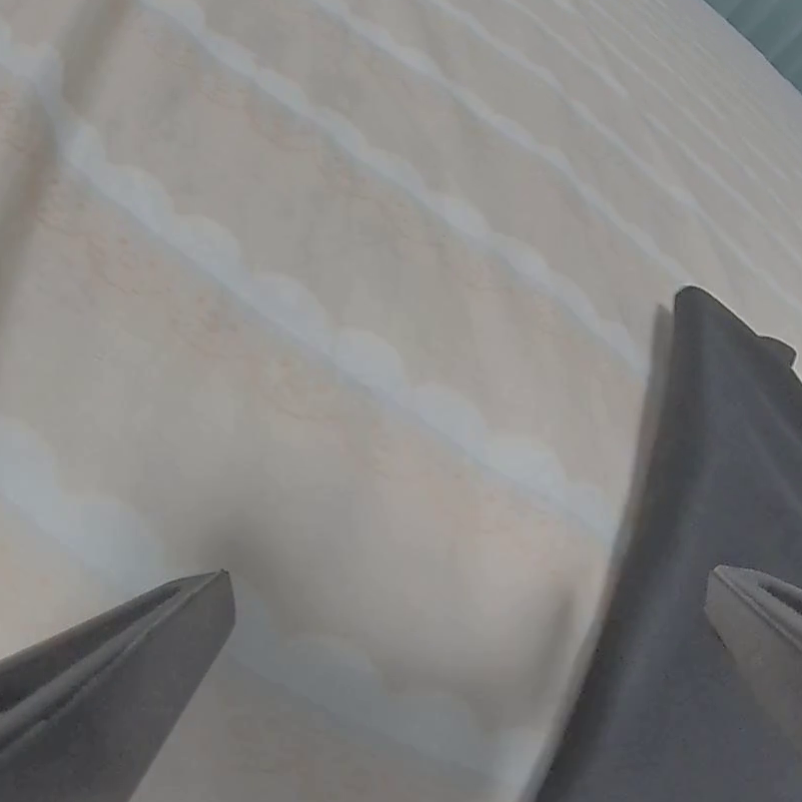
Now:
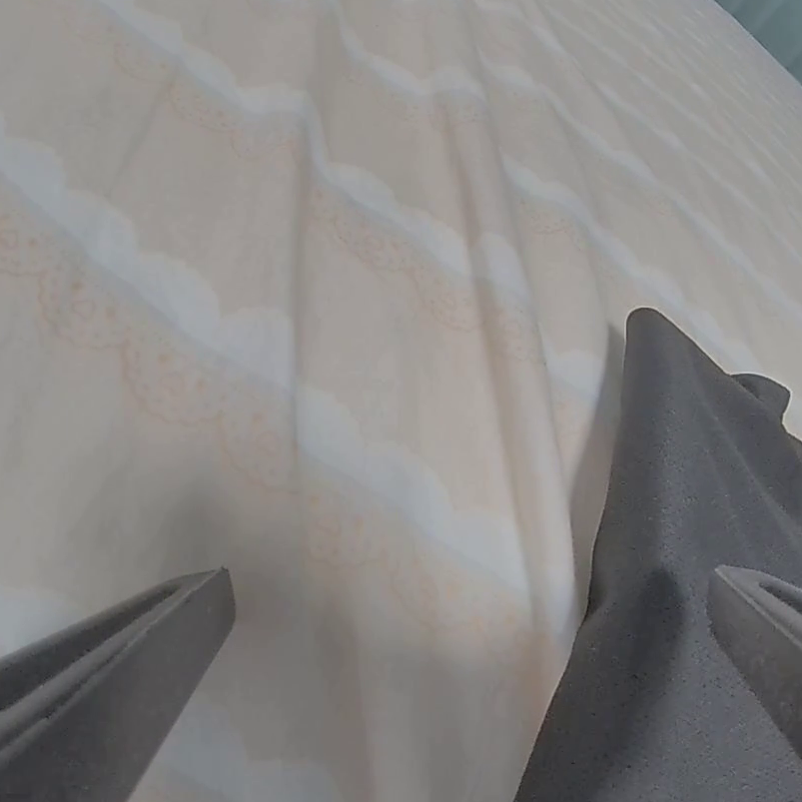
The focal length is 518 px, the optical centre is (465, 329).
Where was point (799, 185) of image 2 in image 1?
[638, 39]
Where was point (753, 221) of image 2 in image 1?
[518, 17]
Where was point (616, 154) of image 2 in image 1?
out of view
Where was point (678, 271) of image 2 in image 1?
out of view
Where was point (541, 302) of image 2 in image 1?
out of view
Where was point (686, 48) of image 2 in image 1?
out of view
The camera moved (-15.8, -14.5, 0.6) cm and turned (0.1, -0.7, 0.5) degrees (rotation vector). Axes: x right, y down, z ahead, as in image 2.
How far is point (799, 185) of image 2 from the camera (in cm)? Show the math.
Match in image 1: (638, 39)
Lens distortion: too large to triangulate
Estimated depth ≈ 45.1 cm
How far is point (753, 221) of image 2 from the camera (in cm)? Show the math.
Match in image 1: (518, 17)
Lens distortion: too large to triangulate
Estimated depth ≈ 32.4 cm
